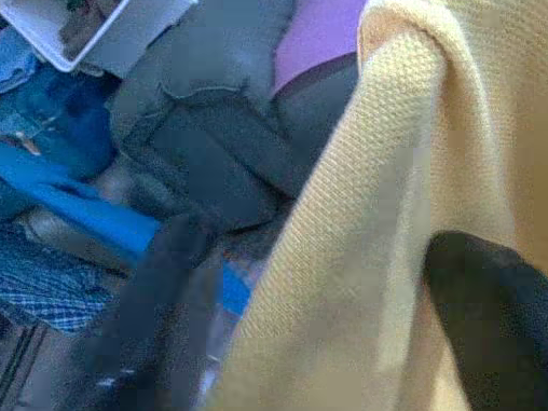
Question: Does pixel <476, 193> appear closer to the camera than pixel <45, 137> in this picture? Write 1 for yes and 0 for no.
Answer: 1

Question: please estimate depth for pixel <482, 245>
Answer: That's 0.083m.

Question: Distance, pixel <45, 137> to pixel <188, 14>?
Answer: Straight line: 0.431m.

Question: Checking: how far is pixel <188, 14> from my camera right now?
Answer: Somewhere near 0.971m.

Question: Camera distance of pixel <158, 192>?
Answer: 1.092m from the camera.

